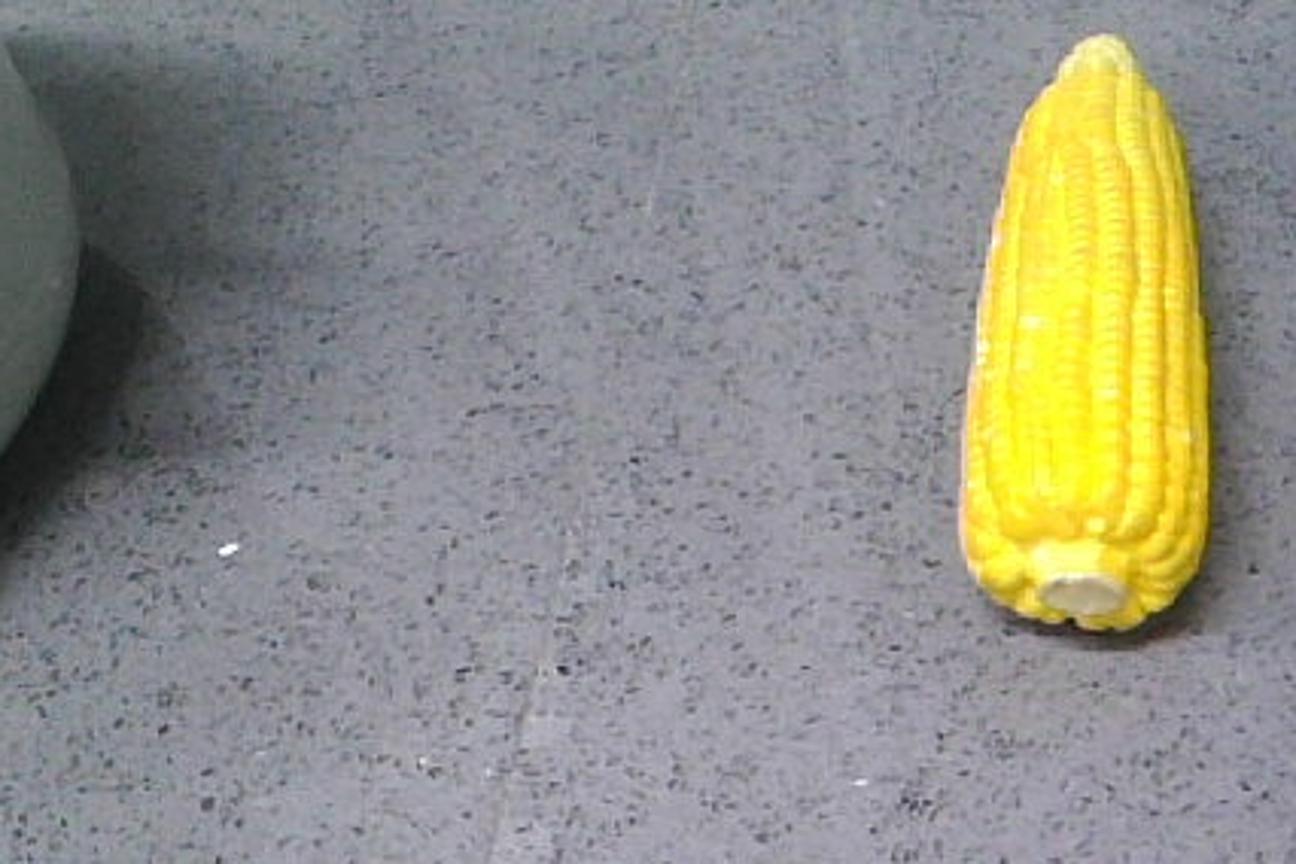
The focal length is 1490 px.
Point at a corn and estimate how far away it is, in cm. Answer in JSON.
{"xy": [1084, 506], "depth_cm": 29.0}
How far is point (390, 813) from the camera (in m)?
0.307
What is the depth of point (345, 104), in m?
0.450
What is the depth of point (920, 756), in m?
0.308
